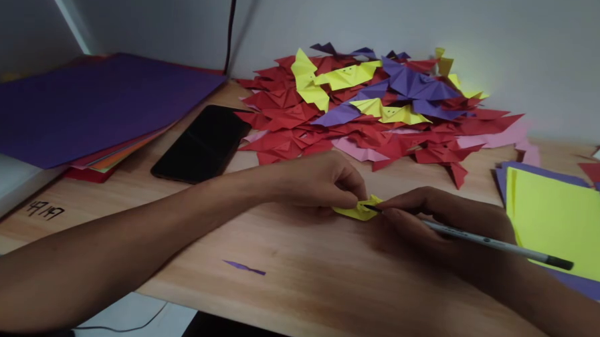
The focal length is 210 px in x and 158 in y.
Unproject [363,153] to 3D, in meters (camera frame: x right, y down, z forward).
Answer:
(0.082, -0.025, 0.285)

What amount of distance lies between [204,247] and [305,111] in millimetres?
248

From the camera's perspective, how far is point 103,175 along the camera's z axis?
0.23 m

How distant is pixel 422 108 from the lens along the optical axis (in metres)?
0.28

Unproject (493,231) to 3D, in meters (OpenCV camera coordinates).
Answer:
(0.139, 0.061, 0.154)

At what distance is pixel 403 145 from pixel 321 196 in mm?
178

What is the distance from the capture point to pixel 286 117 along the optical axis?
287 mm

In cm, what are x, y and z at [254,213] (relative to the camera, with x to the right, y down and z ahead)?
(-5.0, 6.5, 22.0)

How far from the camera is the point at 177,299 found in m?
0.16

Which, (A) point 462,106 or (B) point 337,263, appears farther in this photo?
(A) point 462,106

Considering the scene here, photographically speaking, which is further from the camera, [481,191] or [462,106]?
[462,106]

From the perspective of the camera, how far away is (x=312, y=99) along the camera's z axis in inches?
11.20

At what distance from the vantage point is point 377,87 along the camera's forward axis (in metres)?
0.27

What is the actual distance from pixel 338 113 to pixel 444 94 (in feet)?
0.42

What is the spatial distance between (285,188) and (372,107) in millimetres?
202

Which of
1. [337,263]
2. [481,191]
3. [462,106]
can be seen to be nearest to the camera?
[337,263]

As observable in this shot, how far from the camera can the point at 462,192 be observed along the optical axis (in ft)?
0.87

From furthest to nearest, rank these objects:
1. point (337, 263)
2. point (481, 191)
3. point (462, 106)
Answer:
1. point (462, 106)
2. point (481, 191)
3. point (337, 263)

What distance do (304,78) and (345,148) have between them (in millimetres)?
129

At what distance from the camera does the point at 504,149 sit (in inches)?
12.67

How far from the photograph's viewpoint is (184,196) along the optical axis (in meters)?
0.15

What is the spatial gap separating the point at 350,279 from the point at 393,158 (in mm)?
193
